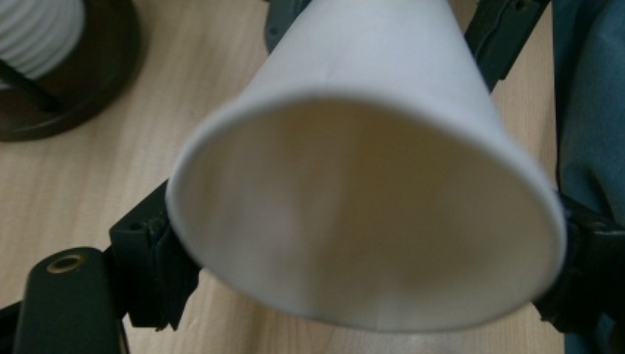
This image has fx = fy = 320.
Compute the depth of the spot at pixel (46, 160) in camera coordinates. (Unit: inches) approx. 5.7in
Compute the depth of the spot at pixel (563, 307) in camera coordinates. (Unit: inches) approx. 2.7in
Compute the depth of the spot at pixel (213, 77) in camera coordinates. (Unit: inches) approx. 6.6in
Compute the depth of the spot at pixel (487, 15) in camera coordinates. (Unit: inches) approx. 3.6in
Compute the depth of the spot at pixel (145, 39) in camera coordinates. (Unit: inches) approx. 6.6in
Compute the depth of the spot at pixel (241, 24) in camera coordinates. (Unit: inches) approx. 7.0in
